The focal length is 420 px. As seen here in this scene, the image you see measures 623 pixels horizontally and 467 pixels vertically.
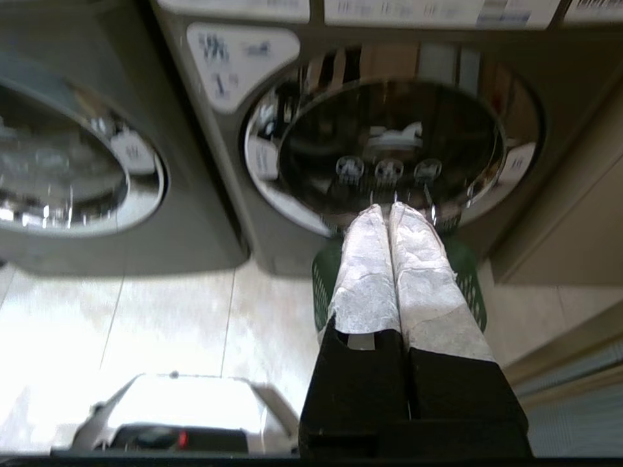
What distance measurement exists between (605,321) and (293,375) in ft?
2.569

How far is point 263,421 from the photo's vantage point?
0.876m

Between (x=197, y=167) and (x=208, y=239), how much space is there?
0.285 meters

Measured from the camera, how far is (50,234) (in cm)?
105.4

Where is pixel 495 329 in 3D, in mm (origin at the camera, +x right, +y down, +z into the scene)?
(533, 277, 1175)

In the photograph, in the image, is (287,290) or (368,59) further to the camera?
(287,290)

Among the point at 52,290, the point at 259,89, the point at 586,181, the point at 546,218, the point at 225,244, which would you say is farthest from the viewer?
the point at 52,290

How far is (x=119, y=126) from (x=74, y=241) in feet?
1.556

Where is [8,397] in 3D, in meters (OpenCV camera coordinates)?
(-0.783, 0.428, 1.172)

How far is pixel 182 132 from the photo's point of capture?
795 millimetres

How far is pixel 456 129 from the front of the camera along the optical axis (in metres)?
0.691

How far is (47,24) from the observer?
22.91 inches

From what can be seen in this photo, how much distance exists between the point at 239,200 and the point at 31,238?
55.3 centimetres

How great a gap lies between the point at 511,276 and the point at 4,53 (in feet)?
3.919

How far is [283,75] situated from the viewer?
0.600m

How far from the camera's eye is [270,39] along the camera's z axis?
21.55 inches

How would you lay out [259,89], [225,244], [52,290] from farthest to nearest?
[52,290], [225,244], [259,89]

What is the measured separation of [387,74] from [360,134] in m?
0.136

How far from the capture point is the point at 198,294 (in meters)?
1.273

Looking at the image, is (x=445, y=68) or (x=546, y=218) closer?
(x=445, y=68)

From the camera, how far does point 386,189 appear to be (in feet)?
2.764

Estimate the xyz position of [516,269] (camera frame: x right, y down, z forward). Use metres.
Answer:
(0.568, 0.100, 1.121)
